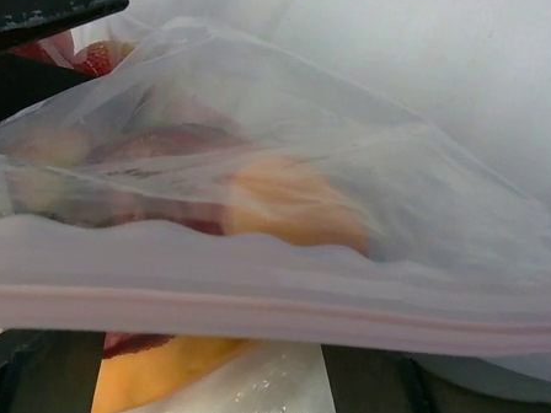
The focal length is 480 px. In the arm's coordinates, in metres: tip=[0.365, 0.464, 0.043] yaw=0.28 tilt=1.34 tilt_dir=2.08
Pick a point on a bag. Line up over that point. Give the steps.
Bag: pixel (502, 268)
Going straight down, the gripper lands at: (264, 306)
Offset right in the picture ≈ 0.075 m
Offset up in the picture ≈ -0.004 m
Picture right, in the arm's axes = (cos(yaw), sin(yaw)) = (cos(0.28), sin(0.28)) = (0.961, 0.276)
Picture up, in the arm's axes = (-sin(yaw), cos(yaw)) = (-0.276, 0.961)
Move = offset right × picture right + offset up × picture up = 0.075 × (0.961, 0.276) + (-0.004) × (-0.276, 0.961) = (0.073, 0.017) m
Target = tip + move = (0.365, 0.464) + (0.073, 0.017) = (0.438, 0.481) m
Distance to move = √(0.073² + 0.017²) = 0.075 m
Lined up before the move (within 0.02 m)? 0.075 ≥ 0.02, so no
